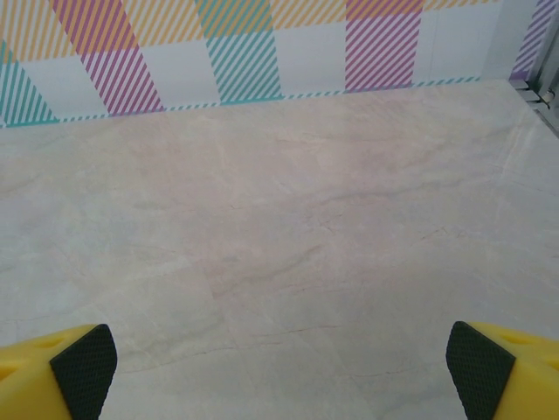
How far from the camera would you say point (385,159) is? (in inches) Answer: approx. 13.7 inches
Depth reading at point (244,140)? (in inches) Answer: approx. 15.9 inches
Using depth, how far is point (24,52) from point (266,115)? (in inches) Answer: approx. 13.2 inches
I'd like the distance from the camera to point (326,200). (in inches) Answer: approx. 12.6 inches
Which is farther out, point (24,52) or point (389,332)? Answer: point (24,52)
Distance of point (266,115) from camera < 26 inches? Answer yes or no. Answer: yes
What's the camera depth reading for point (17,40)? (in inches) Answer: approx. 17.4 inches
